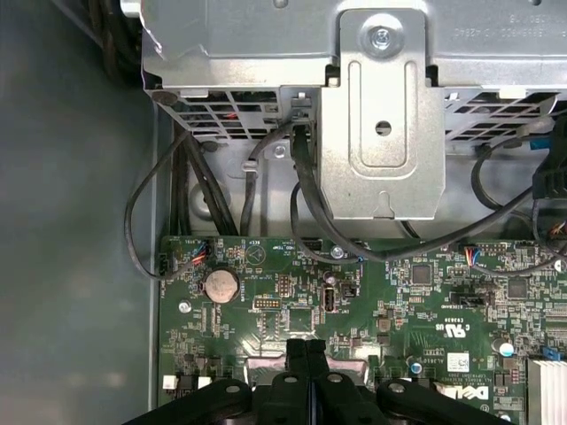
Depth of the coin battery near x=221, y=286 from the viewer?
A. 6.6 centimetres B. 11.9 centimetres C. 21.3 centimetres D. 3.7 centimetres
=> C
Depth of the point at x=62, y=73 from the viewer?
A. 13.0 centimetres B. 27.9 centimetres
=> A
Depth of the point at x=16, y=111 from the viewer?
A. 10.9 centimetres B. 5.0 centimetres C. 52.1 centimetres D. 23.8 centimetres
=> A
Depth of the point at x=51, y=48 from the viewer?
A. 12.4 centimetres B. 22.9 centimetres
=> A
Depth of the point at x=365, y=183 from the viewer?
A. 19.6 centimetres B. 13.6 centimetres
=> B
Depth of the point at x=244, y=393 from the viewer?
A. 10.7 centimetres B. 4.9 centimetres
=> A
